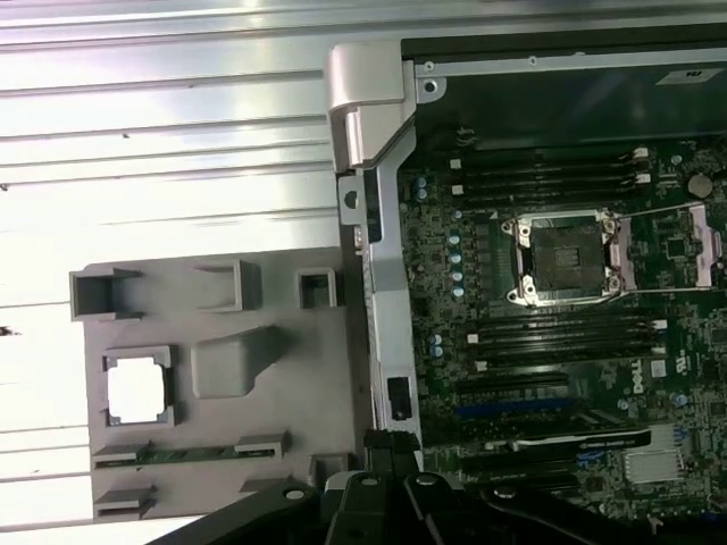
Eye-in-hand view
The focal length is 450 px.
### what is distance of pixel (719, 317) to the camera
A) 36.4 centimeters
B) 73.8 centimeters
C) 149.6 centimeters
A

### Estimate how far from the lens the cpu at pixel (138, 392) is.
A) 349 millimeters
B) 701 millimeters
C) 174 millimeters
A

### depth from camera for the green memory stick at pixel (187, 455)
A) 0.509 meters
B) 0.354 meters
B

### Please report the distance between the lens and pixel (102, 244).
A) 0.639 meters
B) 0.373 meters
B

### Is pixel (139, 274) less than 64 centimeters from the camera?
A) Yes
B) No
A

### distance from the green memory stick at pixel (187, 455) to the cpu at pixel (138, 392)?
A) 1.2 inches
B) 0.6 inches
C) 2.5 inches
C

